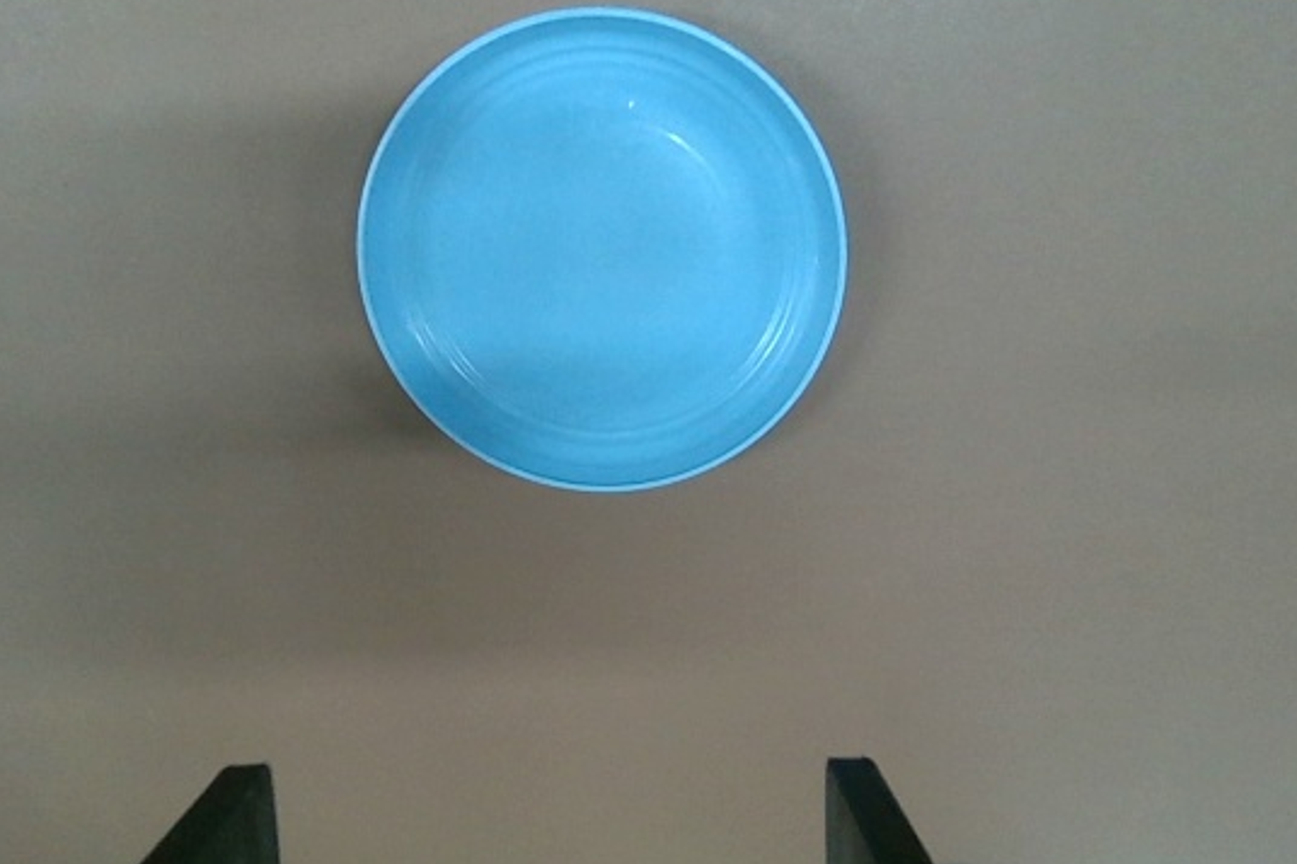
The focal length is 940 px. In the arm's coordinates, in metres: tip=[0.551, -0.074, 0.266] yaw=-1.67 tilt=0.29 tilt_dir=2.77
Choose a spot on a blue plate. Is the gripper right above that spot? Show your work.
Blue plate: pixel (603, 248)
Going straight down, the gripper lands at: (632, 336)
Gap right in the picture: about -0.012 m
Gap up in the picture: about 0.038 m
Picture right, in the arm's axes = (cos(yaw), sin(yaw)) = (cos(-1.67), sin(-1.67)) = (-0.099, -0.995)
Picture up, in the arm's axes = (-sin(yaw), cos(yaw)) = (0.995, -0.099)
Move = gap right * picture right + gap up * picture up = -0.012 * (-0.099, -0.995) + 0.038 * (0.995, -0.099) = (0.039, 0.008) m
New position = tip + move = (0.551, -0.074) + (0.039, 0.008) = (0.590, -0.066) m
Length of the move = sqrt(0.039^2 + 0.008^2) = 0.040 m
Lined up (within 0.02 m)? 0.040 >= 0.02, so no
